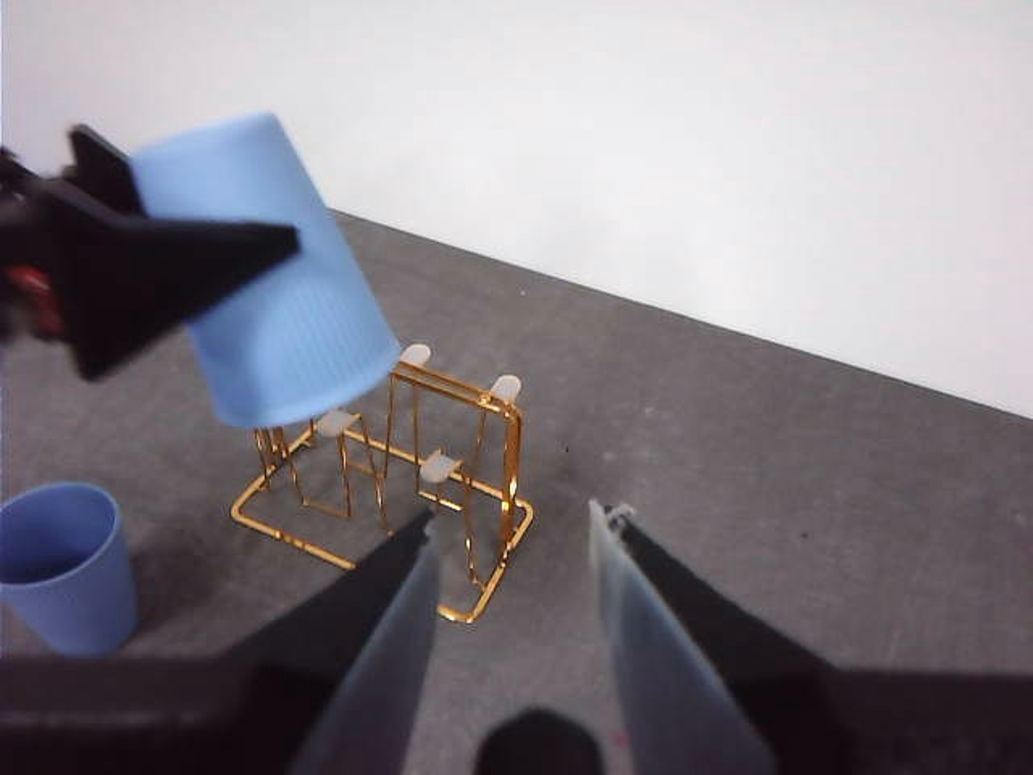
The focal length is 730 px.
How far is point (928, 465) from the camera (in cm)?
72.5
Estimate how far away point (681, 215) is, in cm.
82.1
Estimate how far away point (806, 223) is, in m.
0.77
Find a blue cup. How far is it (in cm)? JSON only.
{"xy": [299, 343], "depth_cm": 28.4}
